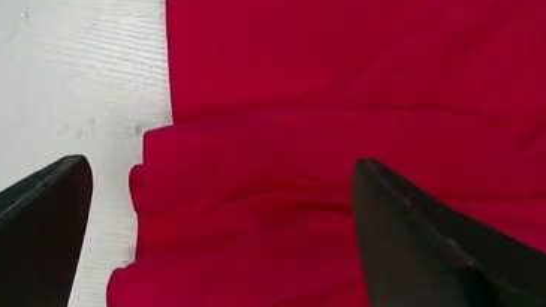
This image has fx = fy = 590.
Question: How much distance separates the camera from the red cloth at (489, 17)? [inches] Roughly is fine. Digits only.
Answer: 14

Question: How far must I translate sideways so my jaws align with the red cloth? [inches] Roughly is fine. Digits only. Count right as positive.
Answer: +6

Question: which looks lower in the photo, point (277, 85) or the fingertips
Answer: the fingertips

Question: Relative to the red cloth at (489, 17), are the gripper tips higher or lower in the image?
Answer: lower

